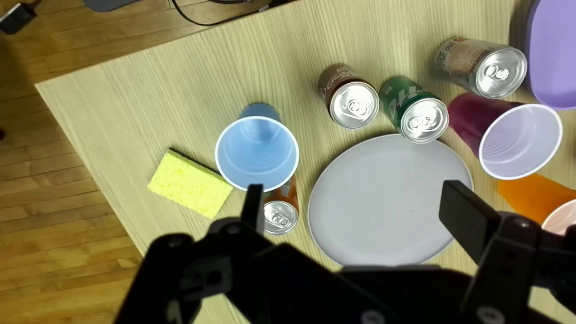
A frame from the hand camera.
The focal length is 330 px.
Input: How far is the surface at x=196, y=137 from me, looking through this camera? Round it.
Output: About 48 cm.
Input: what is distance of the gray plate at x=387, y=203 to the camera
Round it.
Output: About 53 cm.
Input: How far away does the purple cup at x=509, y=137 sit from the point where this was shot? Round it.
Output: About 42 cm.
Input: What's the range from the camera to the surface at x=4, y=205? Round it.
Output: About 147 cm.
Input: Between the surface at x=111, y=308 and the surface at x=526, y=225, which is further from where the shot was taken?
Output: The surface at x=111, y=308.
